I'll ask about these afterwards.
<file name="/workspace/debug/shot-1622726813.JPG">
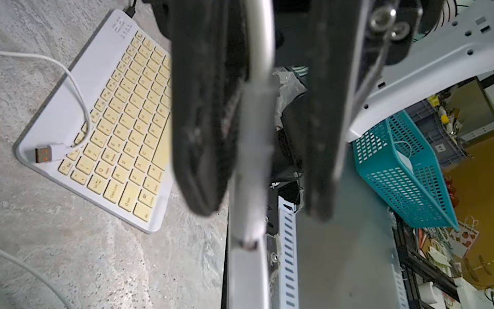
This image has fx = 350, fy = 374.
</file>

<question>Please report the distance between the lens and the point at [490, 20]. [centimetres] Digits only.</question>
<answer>35.8</answer>
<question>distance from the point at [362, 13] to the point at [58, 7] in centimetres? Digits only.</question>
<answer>42.4</answer>
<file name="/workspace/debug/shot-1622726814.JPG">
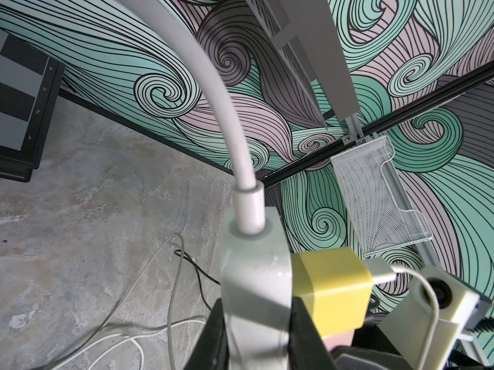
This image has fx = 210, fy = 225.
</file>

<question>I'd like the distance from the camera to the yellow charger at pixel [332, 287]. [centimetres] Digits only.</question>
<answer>10.5</answer>
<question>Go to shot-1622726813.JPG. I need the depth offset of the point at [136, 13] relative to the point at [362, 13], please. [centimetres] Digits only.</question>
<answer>41.7</answer>
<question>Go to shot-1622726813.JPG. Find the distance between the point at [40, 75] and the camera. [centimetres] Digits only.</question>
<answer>34.3</answer>
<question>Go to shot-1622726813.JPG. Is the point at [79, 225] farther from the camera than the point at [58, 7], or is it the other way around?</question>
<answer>point at [58, 7]</answer>
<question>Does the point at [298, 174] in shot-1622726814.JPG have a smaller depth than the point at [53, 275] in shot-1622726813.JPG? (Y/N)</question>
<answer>N</answer>
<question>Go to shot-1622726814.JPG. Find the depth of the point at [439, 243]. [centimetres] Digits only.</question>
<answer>49.3</answer>
